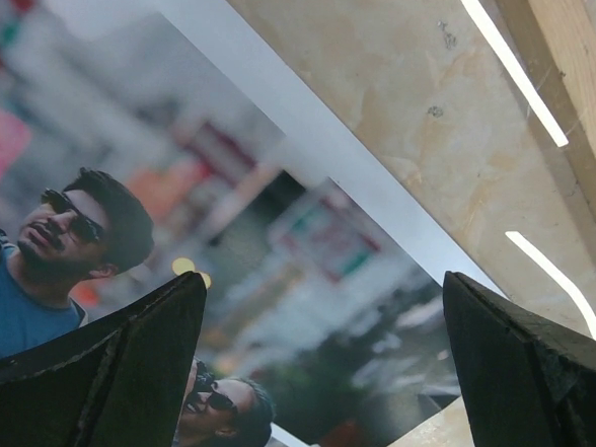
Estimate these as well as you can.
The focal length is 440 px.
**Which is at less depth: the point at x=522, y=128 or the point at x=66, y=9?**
the point at x=66, y=9

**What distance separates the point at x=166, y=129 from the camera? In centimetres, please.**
15.3 centimetres

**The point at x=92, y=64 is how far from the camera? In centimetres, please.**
14.3 centimetres

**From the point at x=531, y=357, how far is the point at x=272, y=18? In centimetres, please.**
12.3 centimetres

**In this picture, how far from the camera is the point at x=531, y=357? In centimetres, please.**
8.3 centimetres

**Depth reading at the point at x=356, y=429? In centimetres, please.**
21.8 centimetres

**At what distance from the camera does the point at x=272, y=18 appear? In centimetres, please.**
14.2 centimetres

